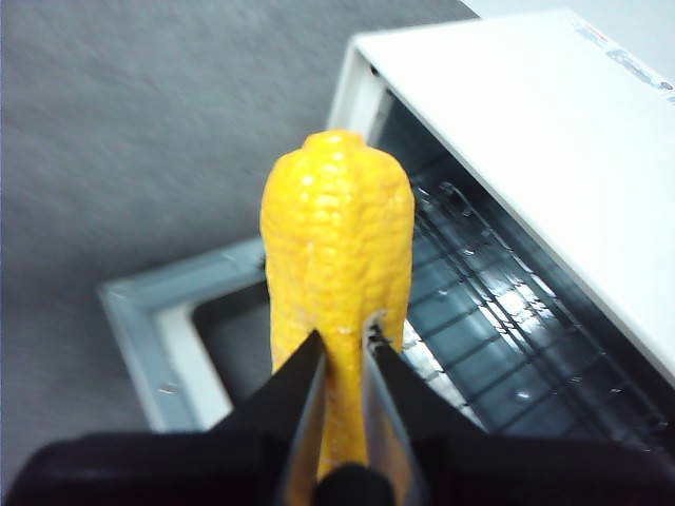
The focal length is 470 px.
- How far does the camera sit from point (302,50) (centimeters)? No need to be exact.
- ~62cm
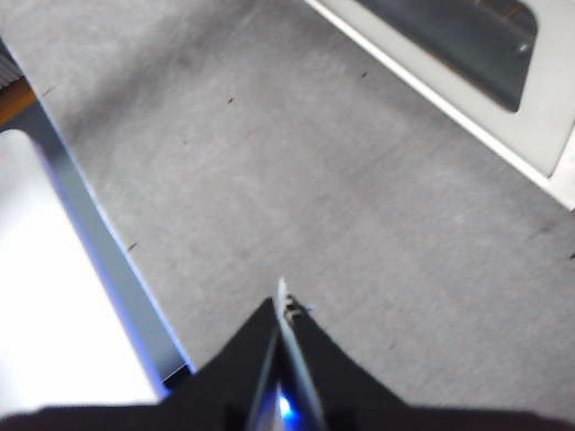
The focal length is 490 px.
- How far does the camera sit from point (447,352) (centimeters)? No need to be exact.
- ~33cm
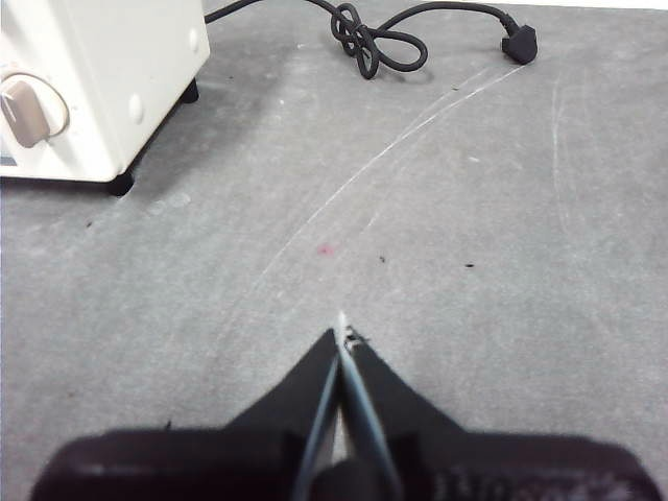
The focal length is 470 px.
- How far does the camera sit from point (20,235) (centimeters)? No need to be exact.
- ~30cm
